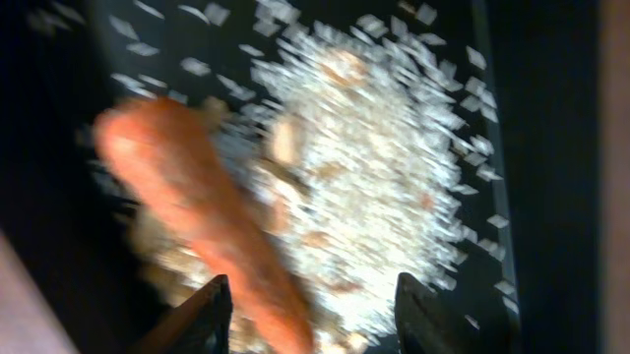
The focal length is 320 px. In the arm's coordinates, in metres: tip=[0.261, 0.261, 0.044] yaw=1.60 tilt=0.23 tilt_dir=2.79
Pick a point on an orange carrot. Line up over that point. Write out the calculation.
Orange carrot: at (154, 147)
Spot straight below the gripper: (305, 235)
Offset right in the image ≈ -0.047 m
Offset up in the image ≈ 0.041 m
Image right, in the arm's axes = (cos(yaw), sin(yaw)) = (cos(1.60), sin(1.60)) = (-0.029, 1.000)
Image up, in the arm's axes = (-sin(yaw), cos(yaw)) = (-1.000, -0.029)
Move = offset right × image right + offset up × image up = -0.047 × (-0.029, 1.000) + 0.041 × (-1.000, -0.029) = (-0.040, -0.048) m
Goal = tip + move = (0.261, 0.261) + (-0.040, -0.048) = (0.221, 0.213) m
Distance to move = √((-0.040)² + (-0.048)²) = 0.062 m
Lined up before moving (within 0.02 m)? 0.062 ≥ 0.02, so no
